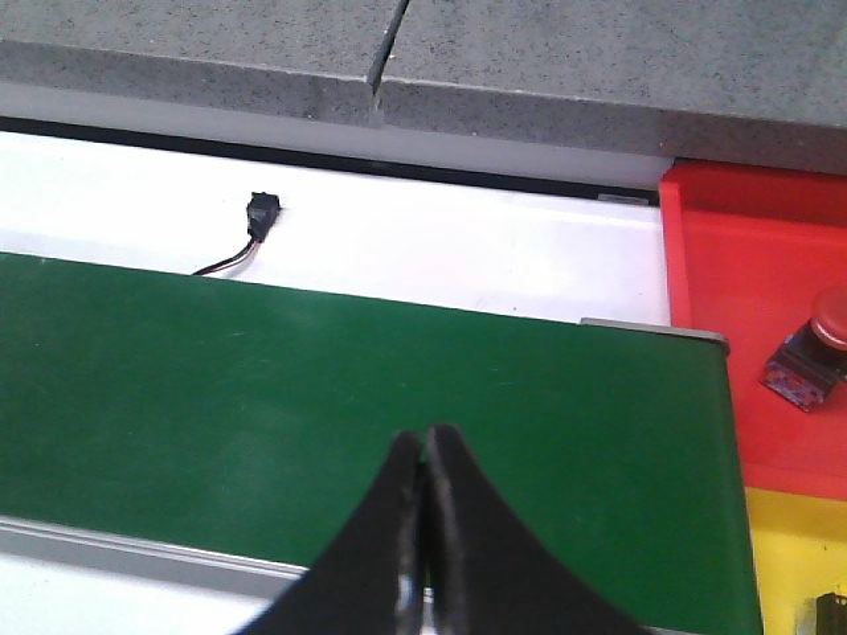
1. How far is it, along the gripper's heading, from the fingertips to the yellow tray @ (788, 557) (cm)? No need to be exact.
18
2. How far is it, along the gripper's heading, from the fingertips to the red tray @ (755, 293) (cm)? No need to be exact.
34
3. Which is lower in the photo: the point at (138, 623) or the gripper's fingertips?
the point at (138, 623)
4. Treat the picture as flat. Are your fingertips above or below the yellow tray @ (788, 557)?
above
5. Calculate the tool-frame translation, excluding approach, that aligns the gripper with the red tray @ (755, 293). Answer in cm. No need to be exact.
right 23 and down 8
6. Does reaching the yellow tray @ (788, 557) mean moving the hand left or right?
right
